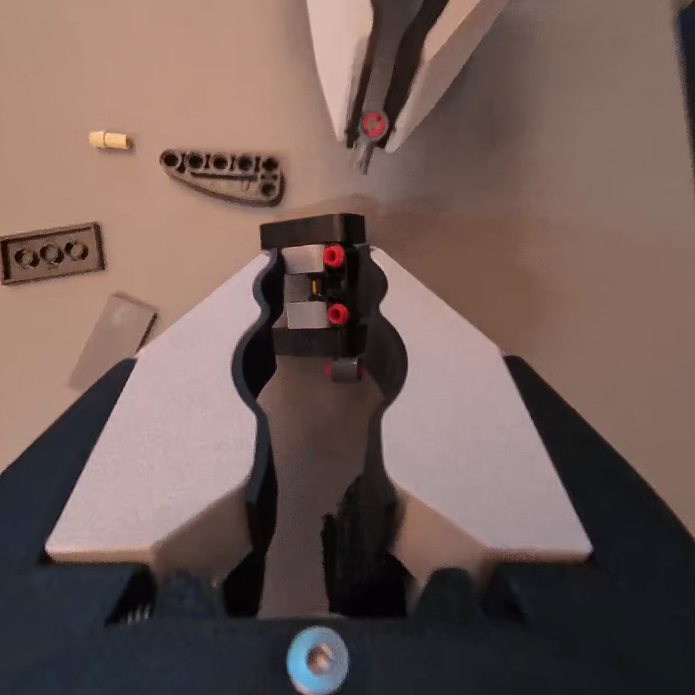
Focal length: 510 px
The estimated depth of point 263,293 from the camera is 11.4 cm.
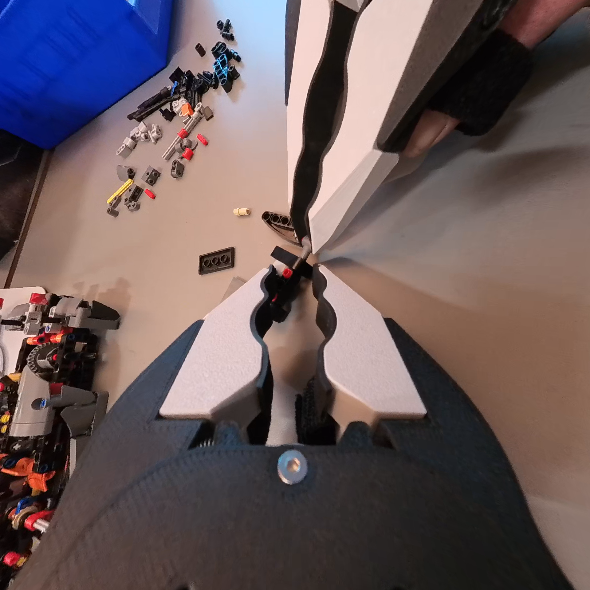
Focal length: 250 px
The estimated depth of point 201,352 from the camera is 8.0 cm.
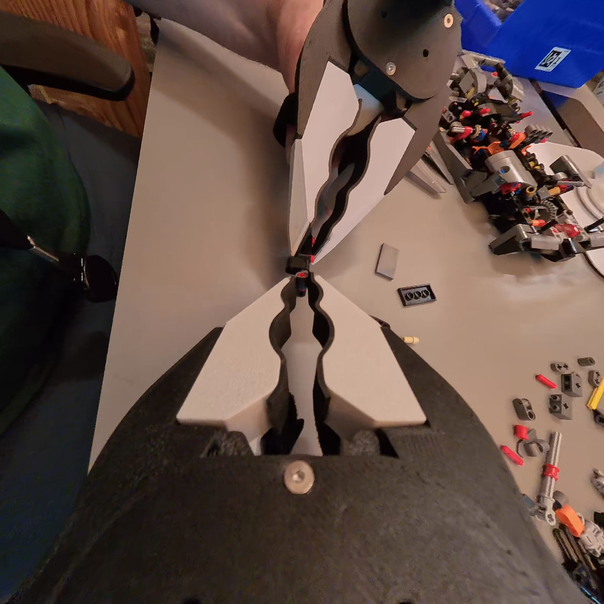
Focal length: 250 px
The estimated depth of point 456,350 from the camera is 20.1 cm.
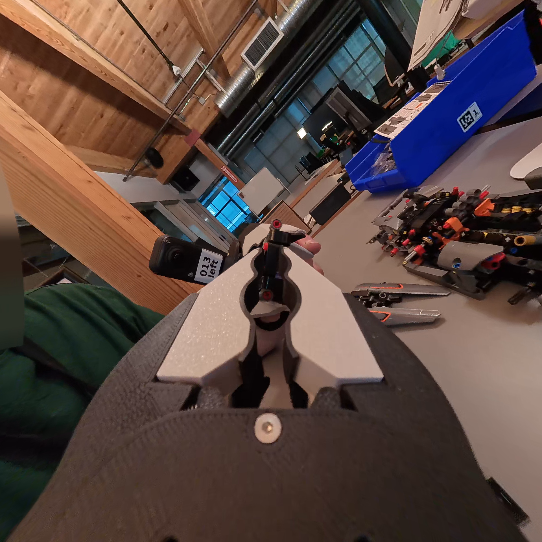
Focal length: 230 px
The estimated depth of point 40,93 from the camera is 240.7 cm.
